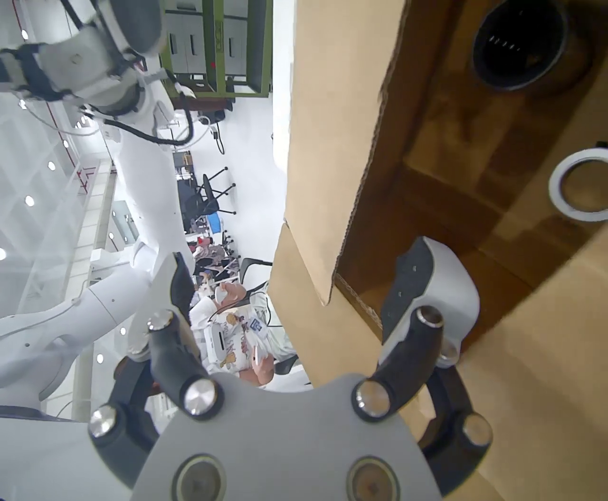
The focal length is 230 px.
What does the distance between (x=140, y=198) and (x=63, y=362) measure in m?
0.30

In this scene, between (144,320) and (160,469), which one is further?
(144,320)

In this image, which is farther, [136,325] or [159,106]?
[159,106]

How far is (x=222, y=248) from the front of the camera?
4.08 m

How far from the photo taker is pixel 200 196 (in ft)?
12.16

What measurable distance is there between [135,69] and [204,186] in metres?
3.73

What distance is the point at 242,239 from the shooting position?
11.978 ft

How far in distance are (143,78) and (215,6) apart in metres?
1.52

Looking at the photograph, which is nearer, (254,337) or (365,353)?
(365,353)

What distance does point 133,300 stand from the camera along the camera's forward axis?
426 mm

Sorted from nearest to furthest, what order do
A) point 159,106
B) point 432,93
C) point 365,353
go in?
point 365,353 → point 432,93 → point 159,106

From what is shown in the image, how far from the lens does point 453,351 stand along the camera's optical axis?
71 mm

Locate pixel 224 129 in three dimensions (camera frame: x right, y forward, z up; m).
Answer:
(-1.014, 3.208, 1.655)

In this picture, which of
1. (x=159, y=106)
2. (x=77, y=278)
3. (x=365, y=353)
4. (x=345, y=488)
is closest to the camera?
(x=345, y=488)

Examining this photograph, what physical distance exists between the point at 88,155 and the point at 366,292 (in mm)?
7343

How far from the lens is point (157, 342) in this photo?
7.2 cm

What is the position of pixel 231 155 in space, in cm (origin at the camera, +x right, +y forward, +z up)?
(-92.8, 323.8, 128.5)

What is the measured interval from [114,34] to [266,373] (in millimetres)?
1102

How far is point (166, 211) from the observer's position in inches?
15.39

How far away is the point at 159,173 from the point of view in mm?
353

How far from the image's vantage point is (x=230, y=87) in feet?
5.16

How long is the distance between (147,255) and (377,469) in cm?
49.0

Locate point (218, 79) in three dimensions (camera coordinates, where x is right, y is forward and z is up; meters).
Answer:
(-0.501, 1.434, 1.089)
